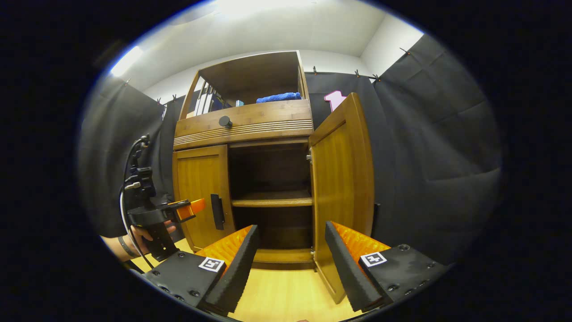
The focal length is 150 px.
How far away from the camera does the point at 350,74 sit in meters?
0.95

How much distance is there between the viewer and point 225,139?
0.46m

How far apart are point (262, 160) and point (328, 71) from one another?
1088mm

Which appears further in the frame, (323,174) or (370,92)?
(370,92)

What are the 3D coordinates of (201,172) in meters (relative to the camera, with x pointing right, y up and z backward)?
(-0.312, -0.032, -0.455)

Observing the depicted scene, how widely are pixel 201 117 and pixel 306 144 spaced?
43.6cm

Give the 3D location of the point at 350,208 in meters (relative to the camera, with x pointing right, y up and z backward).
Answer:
(0.093, -0.072, -0.186)

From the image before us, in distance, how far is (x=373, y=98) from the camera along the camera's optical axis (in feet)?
2.89

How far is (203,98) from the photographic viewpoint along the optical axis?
584 millimetres

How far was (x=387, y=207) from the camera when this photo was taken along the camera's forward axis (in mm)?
772

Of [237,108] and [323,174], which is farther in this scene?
[237,108]

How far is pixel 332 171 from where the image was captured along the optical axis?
0.886ft

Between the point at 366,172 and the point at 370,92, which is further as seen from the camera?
the point at 370,92

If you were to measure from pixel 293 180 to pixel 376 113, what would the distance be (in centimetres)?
83.2

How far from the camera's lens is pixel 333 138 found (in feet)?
0.81

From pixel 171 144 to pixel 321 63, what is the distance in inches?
65.39

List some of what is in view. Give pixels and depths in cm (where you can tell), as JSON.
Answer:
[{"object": "light wooden floor", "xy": [286, 295]}, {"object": "blue cloth", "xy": [279, 97], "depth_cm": 49.5}]

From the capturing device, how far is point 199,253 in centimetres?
7.2
